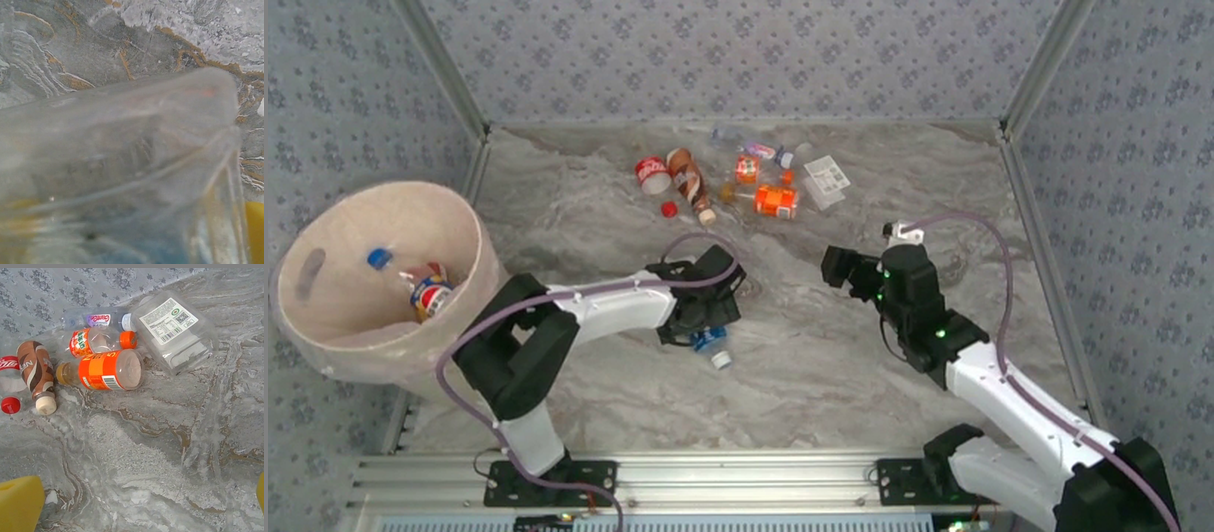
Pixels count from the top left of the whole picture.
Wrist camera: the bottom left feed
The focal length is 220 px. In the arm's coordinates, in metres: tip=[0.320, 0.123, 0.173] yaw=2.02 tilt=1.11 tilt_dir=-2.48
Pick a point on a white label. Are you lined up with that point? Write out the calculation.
White label: at (172, 329)
Spot straight below the gripper: (214, 524)
Gap right in the image ≈ -0.003 m
Gap up in the image ≈ 0.231 m
Image right, in the arm's axes = (cos(yaw), sin(yaw)) = (cos(2.02), sin(2.02)) = (-0.434, 0.901)
Image up, in the arm's axes = (-sin(yaw), cos(yaw)) = (-0.901, -0.434)
Move = gap right · image right + gap up · image up = -0.003 · (-0.434, 0.901) + 0.231 · (-0.901, -0.434) = (-0.207, -0.103) m
Target = tip + move = (0.320, 0.123) + (-0.207, -0.103) = (0.113, 0.020) m
Distance to move = √((-0.207)² + (-0.103)²) = 0.231 m
Lined up (within 0.02 m)? 0.231 ≥ 0.02, so no
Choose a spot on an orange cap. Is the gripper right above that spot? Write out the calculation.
Orange cap: at (128, 340)
Spot straight below the gripper: (214, 524)
Gap right in the image ≈ -0.079 m
Gap up in the image ≈ 0.261 m
Image right, in the arm's axes = (cos(yaw), sin(yaw)) = (cos(2.02), sin(2.02)) = (-0.434, 0.901)
Image up, in the arm's axes = (-sin(yaw), cos(yaw)) = (-0.901, -0.434)
Move = gap right · image right + gap up · image up = -0.079 · (-0.434, 0.901) + 0.261 · (-0.901, -0.434) = (-0.201, -0.184) m
Target = tip + move = (0.320, 0.123) + (-0.201, -0.184) = (0.119, -0.061) m
Distance to move = √((-0.201)² + (-0.184)²) = 0.273 m
Lined up (within 0.02 m)? 0.273 ≥ 0.02, so no
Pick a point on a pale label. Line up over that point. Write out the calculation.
Pale label: at (94, 320)
Spot straight below the gripper: (214, 524)
Gap right in the image ≈ -0.144 m
Gap up in the image ≈ 0.332 m
Image right, in the arm's axes = (cos(yaw), sin(yaw)) = (cos(2.02), sin(2.02)) = (-0.434, 0.901)
Image up, in the arm's axes = (-sin(yaw), cos(yaw)) = (-0.901, -0.434)
Move = gap right · image right + gap up · image up = -0.144 · (-0.434, 0.901) + 0.332 · (-0.901, -0.434) = (-0.237, -0.274) m
Target = tip + move = (0.320, 0.123) + (-0.237, -0.274) = (0.083, -0.151) m
Distance to move = √((-0.237)² + (-0.274)²) = 0.362 m
Already lined up (within 0.02 m)? 0.362 ≥ 0.02, so no
